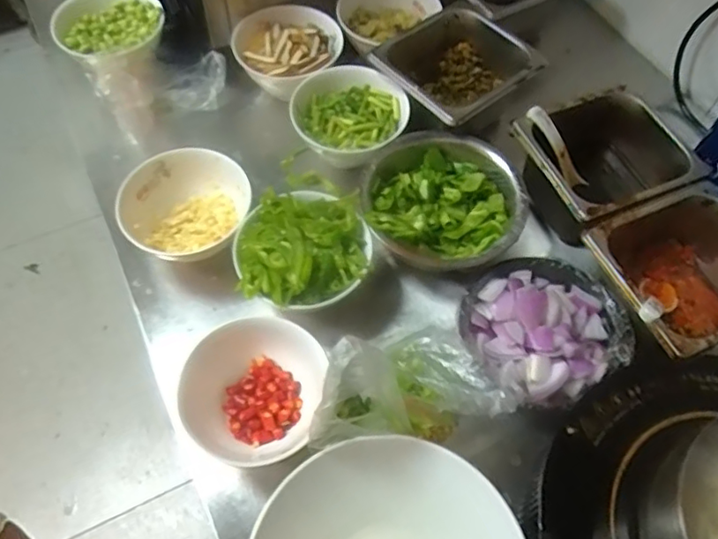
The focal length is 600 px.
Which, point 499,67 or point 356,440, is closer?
point 356,440

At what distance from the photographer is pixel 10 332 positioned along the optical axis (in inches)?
59.55

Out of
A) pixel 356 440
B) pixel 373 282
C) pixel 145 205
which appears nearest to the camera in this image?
pixel 356 440

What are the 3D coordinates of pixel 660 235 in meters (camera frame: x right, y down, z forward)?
(0.340, -0.039, 0.679)

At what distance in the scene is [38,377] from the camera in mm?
1465

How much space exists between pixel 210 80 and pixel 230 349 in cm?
43.1

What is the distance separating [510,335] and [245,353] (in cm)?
27.4

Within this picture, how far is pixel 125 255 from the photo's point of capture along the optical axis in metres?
0.711

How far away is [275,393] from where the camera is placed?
1.994ft

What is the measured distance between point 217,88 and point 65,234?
3.289ft

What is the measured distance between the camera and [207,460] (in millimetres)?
1365

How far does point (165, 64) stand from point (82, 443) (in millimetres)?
960

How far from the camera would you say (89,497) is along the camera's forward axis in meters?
1.336

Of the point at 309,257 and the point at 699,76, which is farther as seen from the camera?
the point at 699,76

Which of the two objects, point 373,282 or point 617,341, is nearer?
point 617,341

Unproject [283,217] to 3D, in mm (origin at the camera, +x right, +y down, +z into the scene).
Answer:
(-80, -55, 637)

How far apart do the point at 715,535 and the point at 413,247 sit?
0.369 m

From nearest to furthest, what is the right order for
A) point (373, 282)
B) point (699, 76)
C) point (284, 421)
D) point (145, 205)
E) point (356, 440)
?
point (356, 440) → point (284, 421) → point (145, 205) → point (373, 282) → point (699, 76)

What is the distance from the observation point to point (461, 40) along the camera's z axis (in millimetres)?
807

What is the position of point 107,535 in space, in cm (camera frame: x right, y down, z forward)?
(-54.3, 57.3, 129.7)

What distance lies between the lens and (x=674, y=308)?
2.173 ft

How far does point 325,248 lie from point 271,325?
3.83 inches

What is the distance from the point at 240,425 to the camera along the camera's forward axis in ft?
1.952
